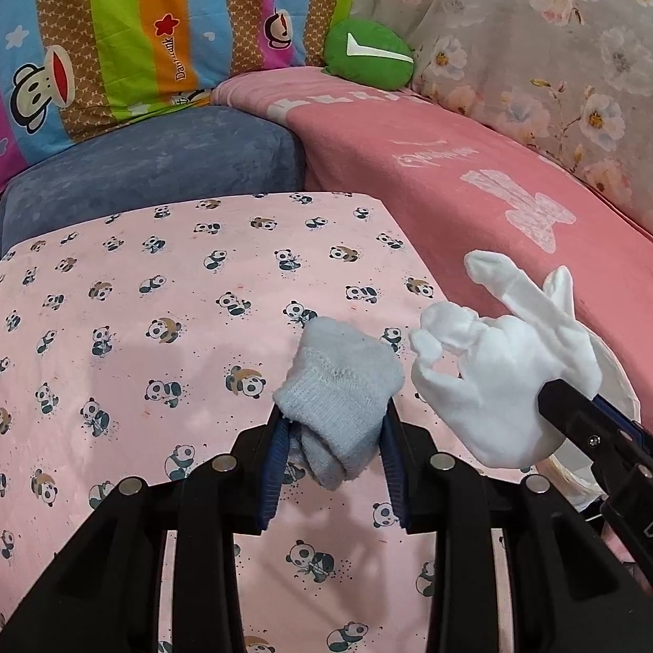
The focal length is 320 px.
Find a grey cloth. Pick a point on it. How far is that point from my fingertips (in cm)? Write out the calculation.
Where the fingertips would meet: at (335, 404), depth ≈ 13.1 cm
Grey cloth: at (344, 378), depth ≈ 10.1 cm
Ahead = object depth - fingertip depth = 10.1 - 13.1 = -3.0 cm
Right of the fingertips ≈ 0.3 cm
Down from the fingertips ≈ -1.6 cm
Total distance = sqrt(ahead^2 + right^2 + down^2) = sqrt((-3.0)^2 + 0.3^2 + (-1.6)^2) = 3.4 cm
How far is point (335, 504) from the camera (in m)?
0.216
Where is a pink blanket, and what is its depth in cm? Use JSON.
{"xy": [460, 188], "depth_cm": 47.7}
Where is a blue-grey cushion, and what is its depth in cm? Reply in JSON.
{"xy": [201, 153], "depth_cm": 57.1}
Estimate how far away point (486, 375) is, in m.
0.131
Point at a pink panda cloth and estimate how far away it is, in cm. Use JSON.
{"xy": [125, 344], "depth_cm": 26.6}
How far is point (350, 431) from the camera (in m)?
0.096
